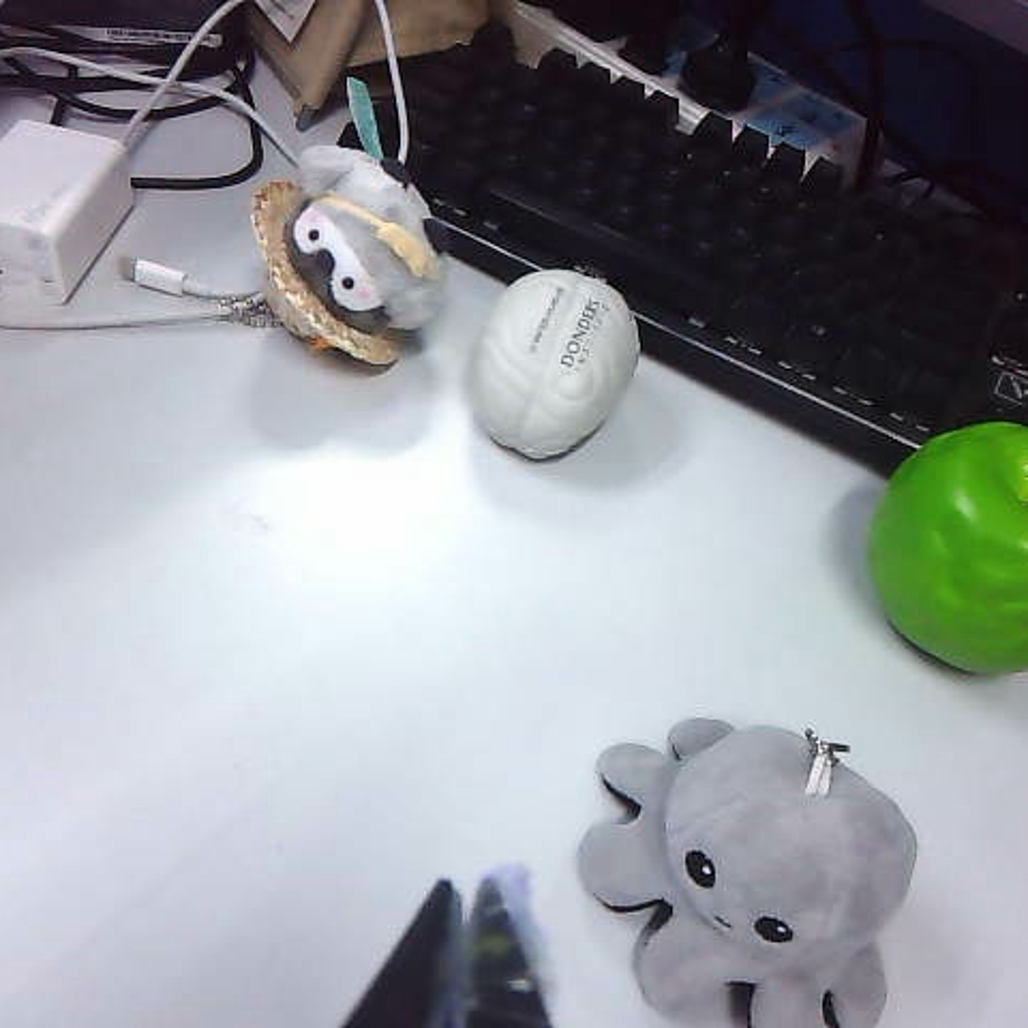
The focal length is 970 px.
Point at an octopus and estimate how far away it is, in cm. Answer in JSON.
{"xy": [763, 877], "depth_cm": 22.5}
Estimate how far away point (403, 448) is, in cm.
35.6
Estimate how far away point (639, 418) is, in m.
0.391
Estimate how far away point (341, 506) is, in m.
0.333
